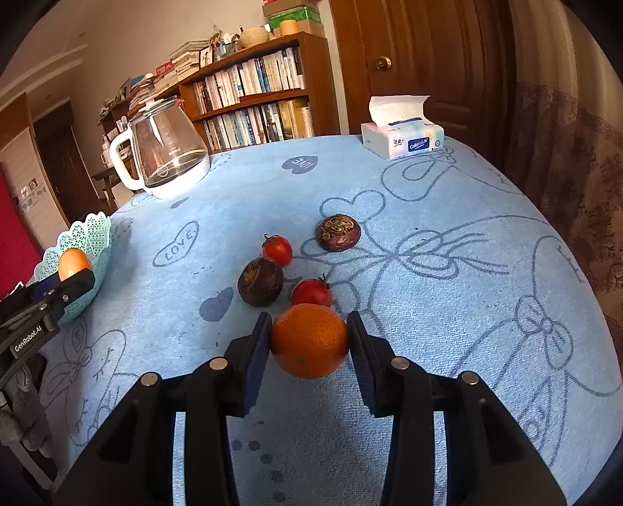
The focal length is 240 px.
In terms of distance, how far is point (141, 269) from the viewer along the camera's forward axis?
0.817 ft

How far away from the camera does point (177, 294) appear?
0.211m

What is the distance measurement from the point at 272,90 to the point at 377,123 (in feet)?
2.781

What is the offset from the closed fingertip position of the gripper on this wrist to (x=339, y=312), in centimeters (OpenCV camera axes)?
(2.1, 0.5, 4.4)

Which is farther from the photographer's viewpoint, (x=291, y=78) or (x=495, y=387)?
(x=291, y=78)

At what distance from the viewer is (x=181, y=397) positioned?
2.50 inches

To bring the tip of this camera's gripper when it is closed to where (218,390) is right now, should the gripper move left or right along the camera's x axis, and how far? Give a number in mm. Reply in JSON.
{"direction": "left", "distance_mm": 31}

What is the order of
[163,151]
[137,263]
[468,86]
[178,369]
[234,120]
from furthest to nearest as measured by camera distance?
1. [234,120]
2. [468,86]
3. [163,151]
4. [137,263]
5. [178,369]

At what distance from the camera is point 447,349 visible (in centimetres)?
13.3

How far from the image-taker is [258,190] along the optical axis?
0.332 meters

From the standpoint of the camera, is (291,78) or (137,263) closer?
(137,263)

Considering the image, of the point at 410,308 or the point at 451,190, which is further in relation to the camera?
the point at 451,190

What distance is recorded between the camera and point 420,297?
0.552ft

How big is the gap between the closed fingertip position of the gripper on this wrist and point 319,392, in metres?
0.048

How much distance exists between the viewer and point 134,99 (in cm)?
115.8

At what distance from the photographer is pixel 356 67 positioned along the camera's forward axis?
2.732 feet

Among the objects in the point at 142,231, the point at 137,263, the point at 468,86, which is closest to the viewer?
the point at 137,263

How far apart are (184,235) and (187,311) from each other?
0.130 meters

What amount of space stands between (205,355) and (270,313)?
6.2 cm

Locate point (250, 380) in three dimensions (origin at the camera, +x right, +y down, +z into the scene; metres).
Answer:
(-0.021, 0.045, 0.076)

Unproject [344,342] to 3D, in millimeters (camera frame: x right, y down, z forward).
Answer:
(16, 40, 104)

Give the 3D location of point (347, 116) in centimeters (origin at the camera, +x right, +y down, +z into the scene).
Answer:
(19.0, -68.9, 103.2)

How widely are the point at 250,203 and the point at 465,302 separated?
27.4 centimetres

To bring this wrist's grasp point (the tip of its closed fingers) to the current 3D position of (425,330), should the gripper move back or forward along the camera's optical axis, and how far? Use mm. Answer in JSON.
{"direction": "forward", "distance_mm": 19}

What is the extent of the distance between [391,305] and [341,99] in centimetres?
114.4

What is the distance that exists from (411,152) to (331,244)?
260 millimetres

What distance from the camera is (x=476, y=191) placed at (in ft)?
0.836
